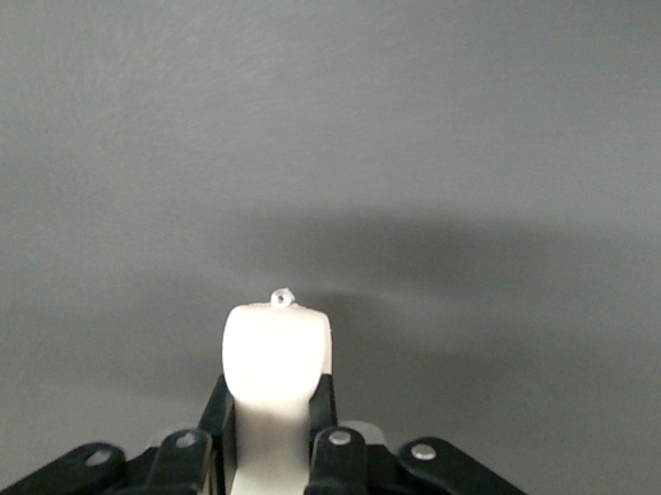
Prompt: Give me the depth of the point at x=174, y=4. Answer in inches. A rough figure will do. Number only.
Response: 8

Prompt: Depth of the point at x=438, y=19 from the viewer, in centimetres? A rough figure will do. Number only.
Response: 21

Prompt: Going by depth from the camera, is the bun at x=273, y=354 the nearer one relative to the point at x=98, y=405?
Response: yes

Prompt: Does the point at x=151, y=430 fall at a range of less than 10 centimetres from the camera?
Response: no

